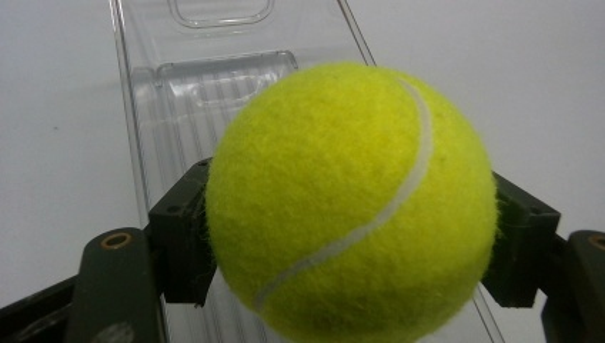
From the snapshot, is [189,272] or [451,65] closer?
[189,272]

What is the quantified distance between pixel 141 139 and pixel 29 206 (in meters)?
0.066

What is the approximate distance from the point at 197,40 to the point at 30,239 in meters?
0.153

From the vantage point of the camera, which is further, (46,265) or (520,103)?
(520,103)

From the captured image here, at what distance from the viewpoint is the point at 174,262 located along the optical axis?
7.2 cm

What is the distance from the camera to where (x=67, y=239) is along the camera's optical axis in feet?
0.531

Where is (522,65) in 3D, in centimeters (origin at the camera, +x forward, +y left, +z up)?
(26.4, -19.0, 9.2)

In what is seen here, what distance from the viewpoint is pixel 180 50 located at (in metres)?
0.208

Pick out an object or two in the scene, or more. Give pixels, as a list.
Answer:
- yellow tennis ball [351,205]

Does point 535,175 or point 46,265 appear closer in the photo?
point 46,265

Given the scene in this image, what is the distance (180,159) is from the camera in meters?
0.185

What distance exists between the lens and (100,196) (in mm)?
172

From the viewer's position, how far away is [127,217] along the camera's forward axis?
0.169 meters

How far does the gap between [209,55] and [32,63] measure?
0.357ft

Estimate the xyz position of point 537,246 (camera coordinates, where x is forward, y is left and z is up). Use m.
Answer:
(0.071, -0.055, -0.017)

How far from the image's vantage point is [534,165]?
22.7 cm

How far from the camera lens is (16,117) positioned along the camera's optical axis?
181 mm

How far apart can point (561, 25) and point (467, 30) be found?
4.23 inches
